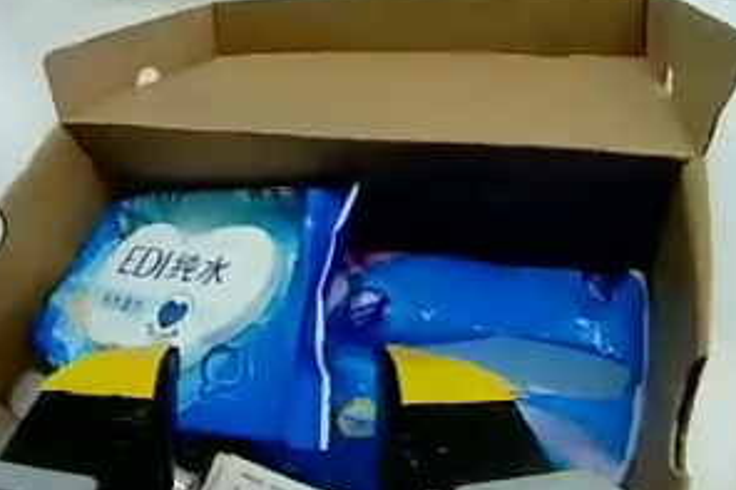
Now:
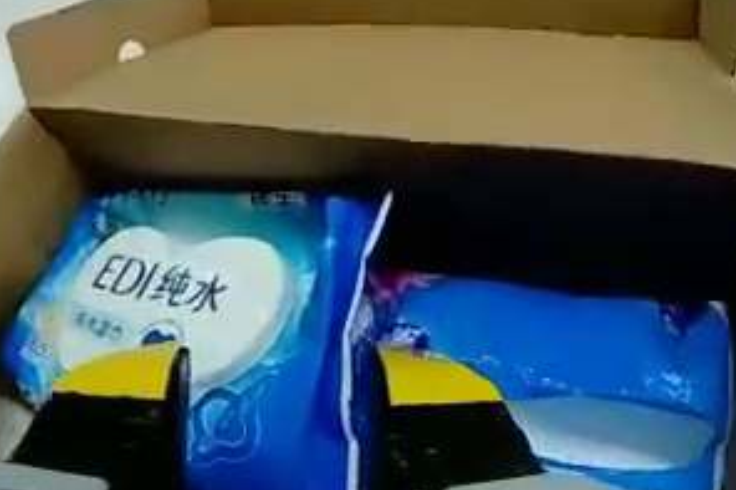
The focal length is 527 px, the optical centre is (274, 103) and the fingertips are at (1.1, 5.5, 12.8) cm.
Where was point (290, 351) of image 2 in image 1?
[279, 311]
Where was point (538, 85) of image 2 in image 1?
[486, 98]
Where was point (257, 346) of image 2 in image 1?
[252, 309]
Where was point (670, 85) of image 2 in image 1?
[610, 94]
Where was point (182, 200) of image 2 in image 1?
[193, 199]
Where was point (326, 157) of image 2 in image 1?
[313, 158]
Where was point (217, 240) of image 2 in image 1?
[221, 229]
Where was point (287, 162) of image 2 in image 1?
[280, 164]
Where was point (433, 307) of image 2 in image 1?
[396, 276]
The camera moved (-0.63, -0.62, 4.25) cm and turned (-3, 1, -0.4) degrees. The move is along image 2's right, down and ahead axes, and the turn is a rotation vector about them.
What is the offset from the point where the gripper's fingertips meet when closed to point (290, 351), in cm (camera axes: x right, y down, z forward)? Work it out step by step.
Same point in image 1: (279, 311)
Lens distortion: too large to triangulate
Estimated depth ≈ 13.8 cm
Right of the camera ≈ 0.5 cm
Down from the camera ≈ 7.0 cm
Offset = (right, down, depth) - fingertips = (0.5, 7.0, 13.8) - (1.1, 5.5, 12.8) = (-0.6, 1.5, 1.0) cm
Between the fingers? maybe
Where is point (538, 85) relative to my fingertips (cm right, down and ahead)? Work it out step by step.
Same point in image 1: (486, 98)
Lens distortion: too large to triangulate
Estimated depth ≈ 16.3 cm
Right of the camera ≈ 9.0 cm
Down from the camera ≈ -0.6 cm
Offset = (right, down, depth) - fingertips = (9.0, -0.6, 16.3) - (1.1, 5.5, 12.8) = (7.9, -6.1, 3.5) cm
Between the fingers? no
